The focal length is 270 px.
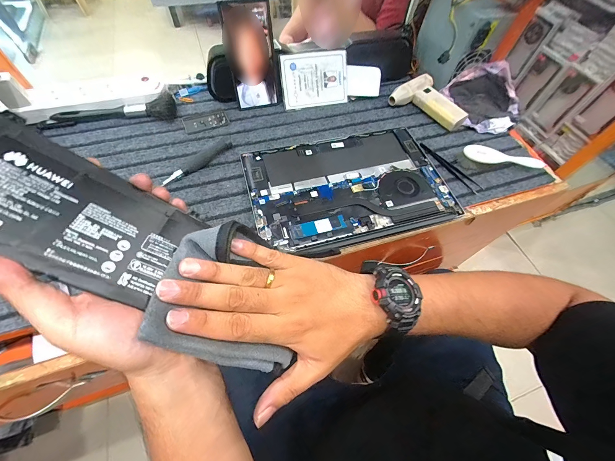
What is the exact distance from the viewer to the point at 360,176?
46.0cm

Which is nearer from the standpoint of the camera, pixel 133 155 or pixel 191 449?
pixel 191 449

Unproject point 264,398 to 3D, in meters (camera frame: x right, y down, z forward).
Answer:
(-0.032, 0.126, 0.202)

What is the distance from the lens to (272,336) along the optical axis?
0.21m

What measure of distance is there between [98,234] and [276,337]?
0.15 metres

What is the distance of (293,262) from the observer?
0.25 metres

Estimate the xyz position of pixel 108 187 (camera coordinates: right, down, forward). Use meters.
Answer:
(-0.156, -0.034, 0.210)

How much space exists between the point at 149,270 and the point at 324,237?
0.24m

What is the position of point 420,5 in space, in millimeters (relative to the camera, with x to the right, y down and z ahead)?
(243, -485, 580)

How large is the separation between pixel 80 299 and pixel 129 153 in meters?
0.38

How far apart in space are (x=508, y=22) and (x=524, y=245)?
4.103 feet

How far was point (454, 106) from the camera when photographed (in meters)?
0.54

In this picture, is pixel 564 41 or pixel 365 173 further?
pixel 564 41

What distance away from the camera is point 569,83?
799 mm

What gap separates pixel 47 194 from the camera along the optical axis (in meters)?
0.18

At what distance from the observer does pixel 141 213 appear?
0.22m

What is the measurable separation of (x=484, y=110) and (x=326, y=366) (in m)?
0.61

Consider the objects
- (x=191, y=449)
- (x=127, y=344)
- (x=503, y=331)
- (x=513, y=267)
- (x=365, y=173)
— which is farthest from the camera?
(x=513, y=267)

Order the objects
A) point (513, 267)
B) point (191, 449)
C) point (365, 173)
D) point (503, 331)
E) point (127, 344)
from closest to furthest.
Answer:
point (127, 344), point (191, 449), point (503, 331), point (365, 173), point (513, 267)

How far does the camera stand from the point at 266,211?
1.337 ft

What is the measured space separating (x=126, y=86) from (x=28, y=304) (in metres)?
0.51

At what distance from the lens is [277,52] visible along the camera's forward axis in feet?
1.66

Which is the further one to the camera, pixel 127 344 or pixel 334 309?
pixel 334 309
